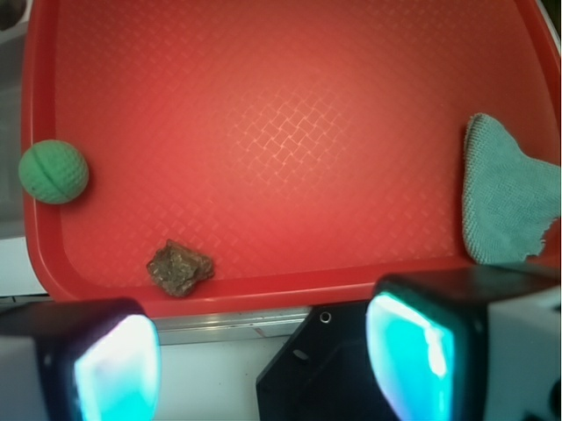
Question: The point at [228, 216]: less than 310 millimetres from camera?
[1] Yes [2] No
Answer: 1

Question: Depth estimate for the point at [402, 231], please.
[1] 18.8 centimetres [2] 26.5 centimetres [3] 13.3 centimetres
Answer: 1

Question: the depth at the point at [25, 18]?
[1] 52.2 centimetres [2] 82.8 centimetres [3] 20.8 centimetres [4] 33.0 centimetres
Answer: 3

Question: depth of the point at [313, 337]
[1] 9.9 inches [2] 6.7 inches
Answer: 2

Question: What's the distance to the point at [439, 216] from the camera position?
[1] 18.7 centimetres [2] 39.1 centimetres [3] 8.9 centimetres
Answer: 1

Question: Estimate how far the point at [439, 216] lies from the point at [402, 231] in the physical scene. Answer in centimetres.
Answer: 2.7 centimetres

